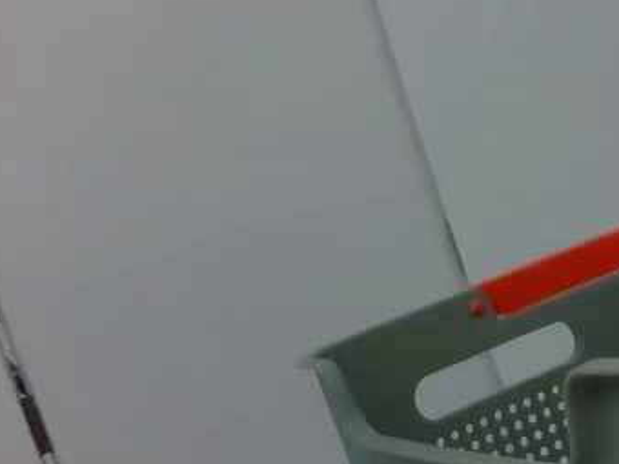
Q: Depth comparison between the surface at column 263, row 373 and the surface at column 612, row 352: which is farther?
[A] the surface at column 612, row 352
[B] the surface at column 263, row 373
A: B
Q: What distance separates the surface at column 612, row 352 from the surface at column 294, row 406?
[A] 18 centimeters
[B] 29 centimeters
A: B
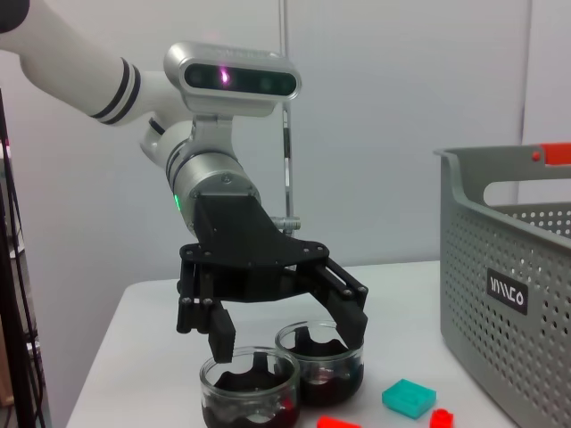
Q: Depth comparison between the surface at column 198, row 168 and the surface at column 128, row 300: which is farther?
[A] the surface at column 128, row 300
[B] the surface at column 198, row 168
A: A
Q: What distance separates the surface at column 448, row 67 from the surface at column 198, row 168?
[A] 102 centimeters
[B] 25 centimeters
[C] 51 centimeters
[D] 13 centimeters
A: C
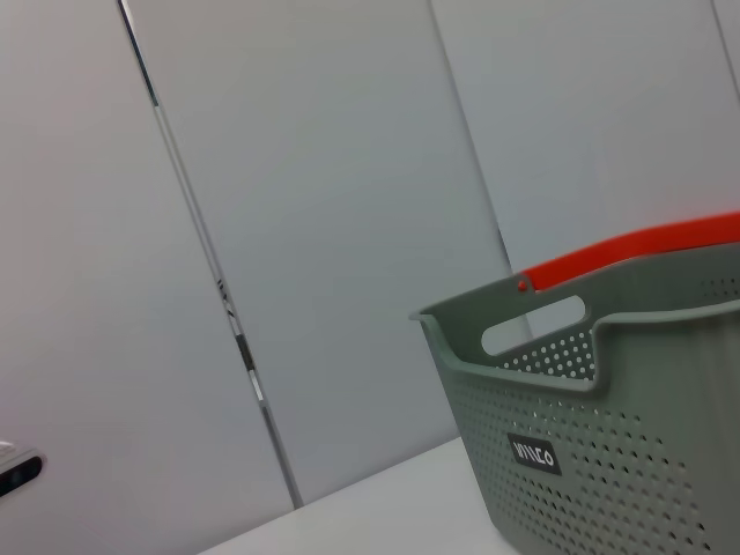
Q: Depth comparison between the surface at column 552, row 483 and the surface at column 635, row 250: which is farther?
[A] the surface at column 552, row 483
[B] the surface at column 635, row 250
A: B
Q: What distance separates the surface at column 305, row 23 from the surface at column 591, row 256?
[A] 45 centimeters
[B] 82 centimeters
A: A
